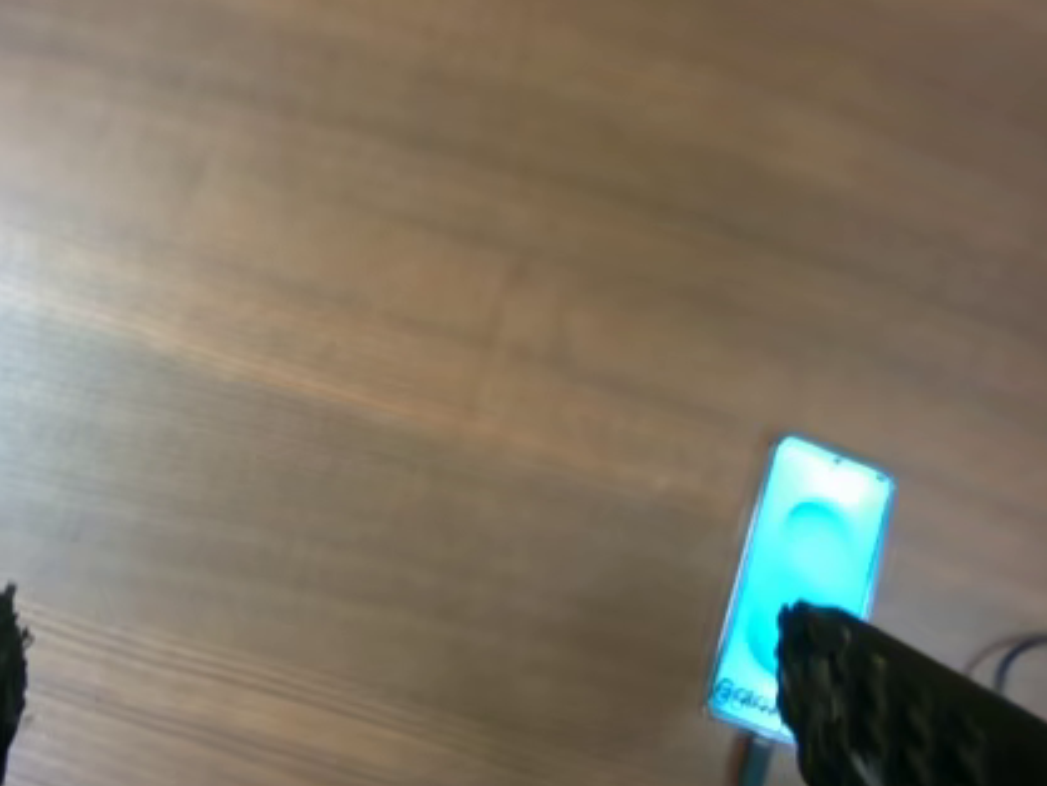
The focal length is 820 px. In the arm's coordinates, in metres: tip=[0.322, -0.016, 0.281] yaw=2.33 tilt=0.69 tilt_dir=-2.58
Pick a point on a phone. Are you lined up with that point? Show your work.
Phone: at (814, 536)
Spot straight below the gripper: (312, 558)
Gap right in the image ≈ 0.256 m
Gap up in the image ≈ 0.014 m
Image right, in the arm's axes = (cos(yaw), sin(yaw)) = (cos(2.33), sin(2.33)) = (-0.688, 0.725)
Image up, in the arm's axes = (-sin(yaw), cos(yaw)) = (-0.725, -0.688)
Move = gap right × image right + gap up × image up = 0.256 × (-0.688, 0.725) + 0.014 × (-0.725, -0.688) = (-0.186, 0.176) m
New position = tip + move = (0.322, -0.016) + (-0.186, 0.176) = (0.136, 0.160) m
Length of the move = √((-0.186)² + 0.176²) = 0.256 m
Lined up (within 0.02 m)? 0.256 ≥ 0.02, so no
